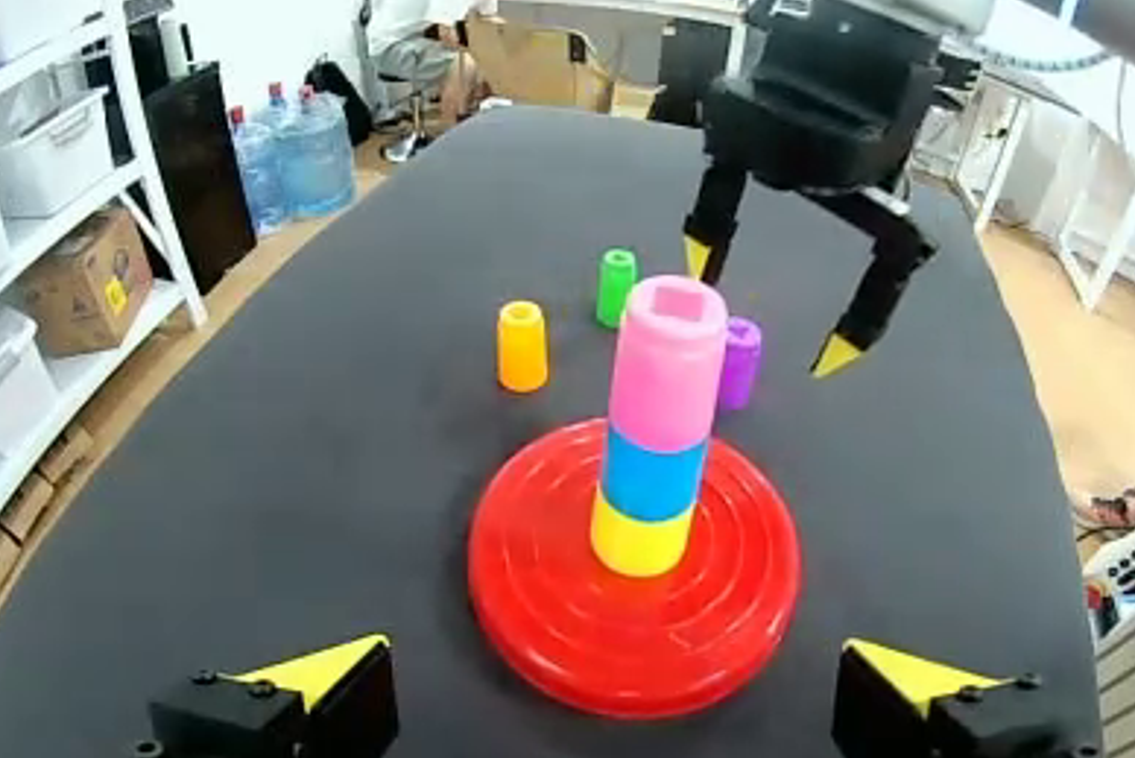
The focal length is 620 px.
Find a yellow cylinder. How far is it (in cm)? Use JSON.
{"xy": [633, 548], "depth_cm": 27.4}
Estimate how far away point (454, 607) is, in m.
0.293
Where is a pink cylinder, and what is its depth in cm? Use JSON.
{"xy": [674, 338], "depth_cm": 19.9}
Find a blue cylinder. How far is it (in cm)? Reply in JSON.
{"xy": [653, 484], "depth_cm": 24.4}
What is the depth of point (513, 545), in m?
0.296
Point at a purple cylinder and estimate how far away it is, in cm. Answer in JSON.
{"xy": [744, 338], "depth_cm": 37.8}
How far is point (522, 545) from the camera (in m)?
0.296
